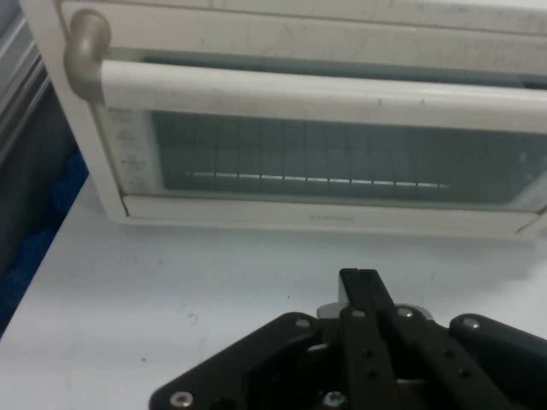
### Can you tell me whether the surface at column 24, row 352 or the surface at column 302, row 361 is closer to the camera?
the surface at column 302, row 361

### Can you tell me whether the surface at column 278, row 196 or the surface at column 381, row 99 is closer to the camera?
the surface at column 381, row 99

### Can you tell me whether the surface at column 308, row 219 or the surface at column 74, row 28 is closer to the camera?
the surface at column 74, row 28

### what is distance of the surface at column 417, row 50 to the camera
approx. 11.9 inches

### Estimate, in the real 3D scene, the distance from the surface at column 278, row 196 to the surface at column 308, row 219.
approx. 1.7 inches

### Straight-line distance, the surface at column 24, row 352 to the surface at column 74, row 28?
approx. 13.2 inches

### distance the surface at column 381, row 99 and the surface at column 302, row 361
approx. 7.5 inches

